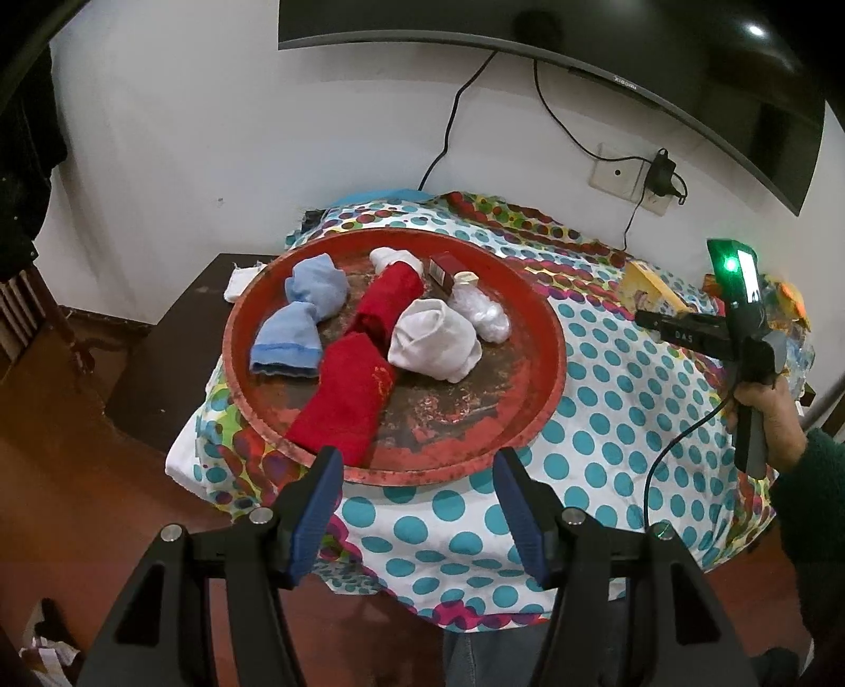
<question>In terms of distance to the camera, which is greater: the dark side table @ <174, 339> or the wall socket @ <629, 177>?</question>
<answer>the dark side table</answer>
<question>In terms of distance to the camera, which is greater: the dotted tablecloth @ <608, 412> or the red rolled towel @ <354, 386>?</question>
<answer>the dotted tablecloth</answer>
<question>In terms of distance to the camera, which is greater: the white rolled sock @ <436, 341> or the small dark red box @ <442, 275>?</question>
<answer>the small dark red box</answer>
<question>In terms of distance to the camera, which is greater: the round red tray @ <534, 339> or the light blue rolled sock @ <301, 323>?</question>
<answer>the round red tray</answer>
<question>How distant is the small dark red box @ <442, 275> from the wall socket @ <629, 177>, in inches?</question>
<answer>about 15.8 inches</answer>
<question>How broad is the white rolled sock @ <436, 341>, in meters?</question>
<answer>about 0.059 meters</answer>
